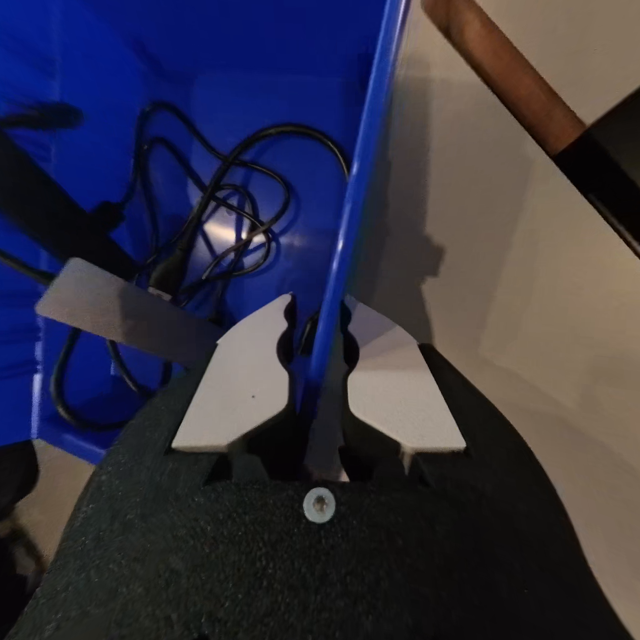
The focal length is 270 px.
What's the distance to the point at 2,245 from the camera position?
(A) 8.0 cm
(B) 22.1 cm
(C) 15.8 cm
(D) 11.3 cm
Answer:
C
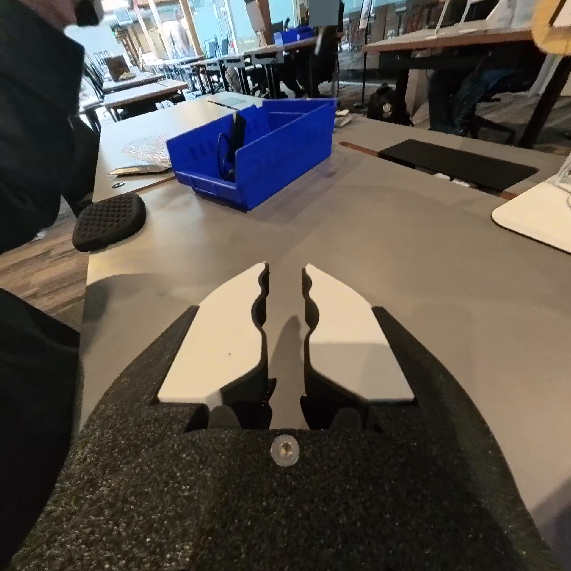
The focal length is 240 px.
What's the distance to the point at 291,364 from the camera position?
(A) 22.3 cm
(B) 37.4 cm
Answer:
A
